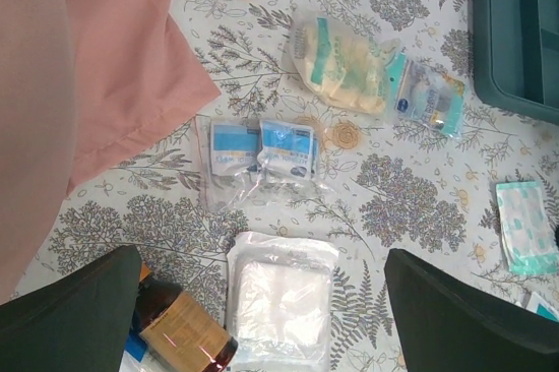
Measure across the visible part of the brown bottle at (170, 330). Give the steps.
True size: about 4.1 cm
Edge pixels: (153, 348), (197, 303)
Size in pixels = sqrt((197 - 153)^2 + (348 - 303)^2) = 63 px
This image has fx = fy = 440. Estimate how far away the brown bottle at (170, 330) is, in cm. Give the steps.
Distance from the camera = focal length * true size / size in pixels = 440 * 4.1 / 63 = 28.6 cm
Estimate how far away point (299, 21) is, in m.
0.43
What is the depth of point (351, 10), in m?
0.46
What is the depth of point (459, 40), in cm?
49.4
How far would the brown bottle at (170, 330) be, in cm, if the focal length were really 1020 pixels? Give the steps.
Distance from the camera = focal length * true size / size in pixels = 1020 * 4.1 / 63 = 66.4 cm
